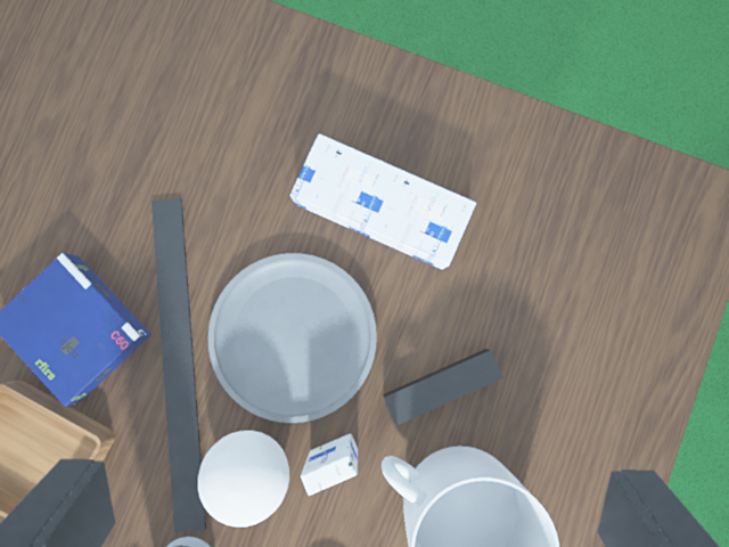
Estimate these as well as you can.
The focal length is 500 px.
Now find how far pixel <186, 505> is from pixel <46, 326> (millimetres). 182
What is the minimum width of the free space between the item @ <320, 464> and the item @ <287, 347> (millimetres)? 23
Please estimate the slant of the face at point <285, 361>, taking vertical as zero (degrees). 90
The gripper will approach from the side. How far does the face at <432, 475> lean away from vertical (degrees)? 1
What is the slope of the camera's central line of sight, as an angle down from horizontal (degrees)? 86
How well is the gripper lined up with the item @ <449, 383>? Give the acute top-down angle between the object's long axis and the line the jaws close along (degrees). 25
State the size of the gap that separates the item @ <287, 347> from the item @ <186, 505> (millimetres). 18
